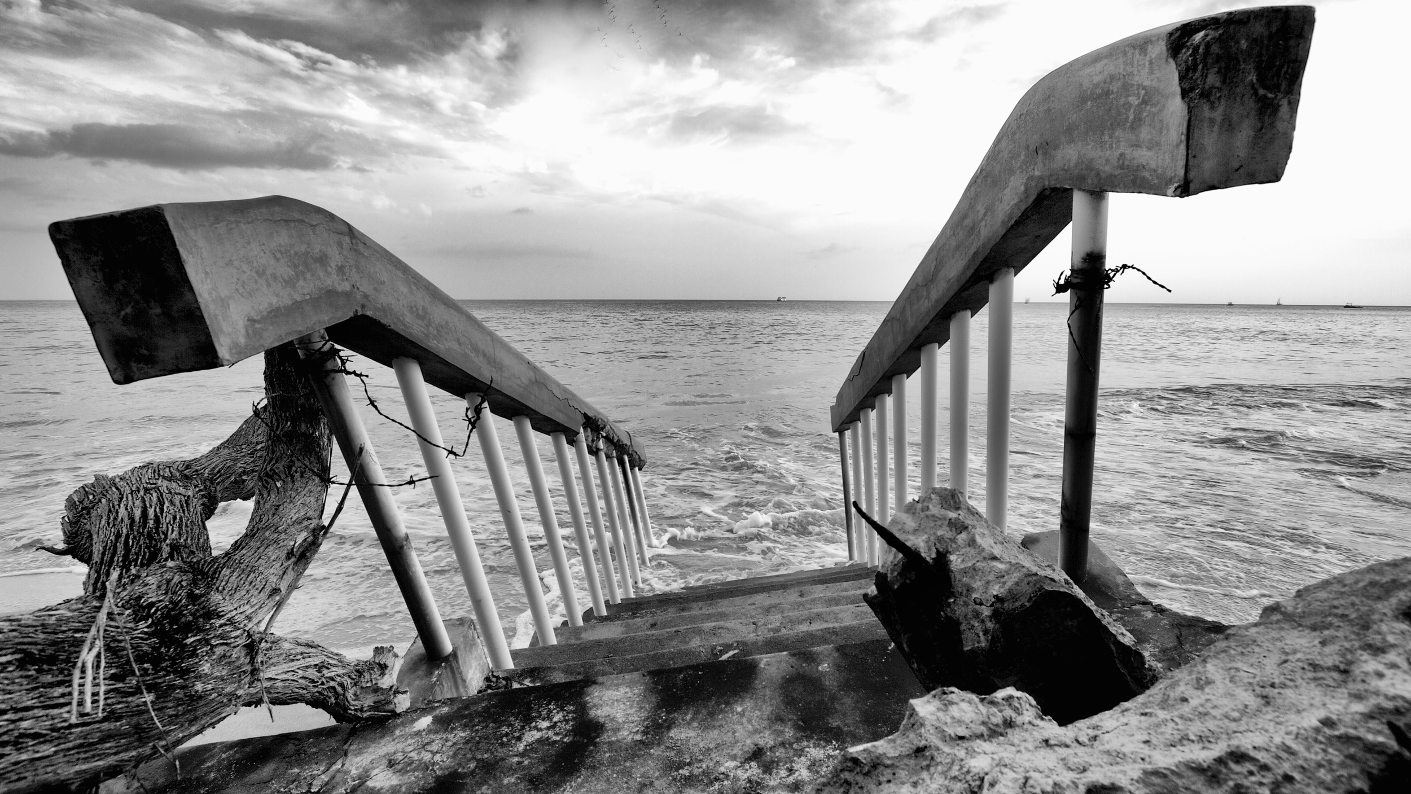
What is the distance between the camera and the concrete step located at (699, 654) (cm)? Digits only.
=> 190.5
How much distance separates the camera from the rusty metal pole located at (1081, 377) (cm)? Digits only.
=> 149.1
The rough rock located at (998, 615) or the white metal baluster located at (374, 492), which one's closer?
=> rough rock
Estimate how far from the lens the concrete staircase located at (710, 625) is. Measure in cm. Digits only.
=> 224.9
